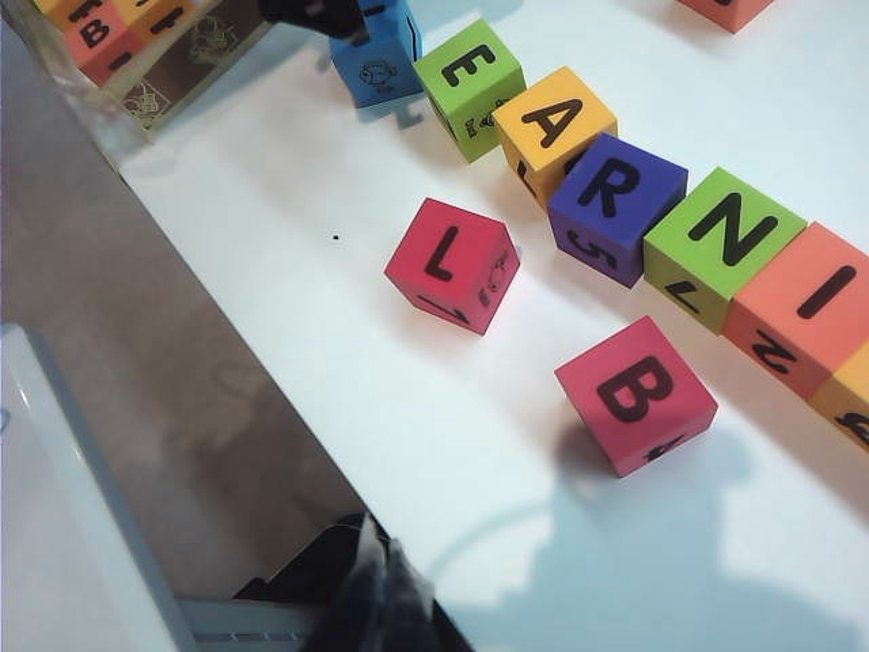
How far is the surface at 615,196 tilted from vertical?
90 deg
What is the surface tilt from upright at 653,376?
90 deg
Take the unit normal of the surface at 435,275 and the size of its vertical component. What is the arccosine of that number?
1 deg
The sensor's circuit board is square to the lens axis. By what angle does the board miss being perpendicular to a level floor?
63 deg
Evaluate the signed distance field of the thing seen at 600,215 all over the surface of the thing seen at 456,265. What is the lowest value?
2.2 centimetres
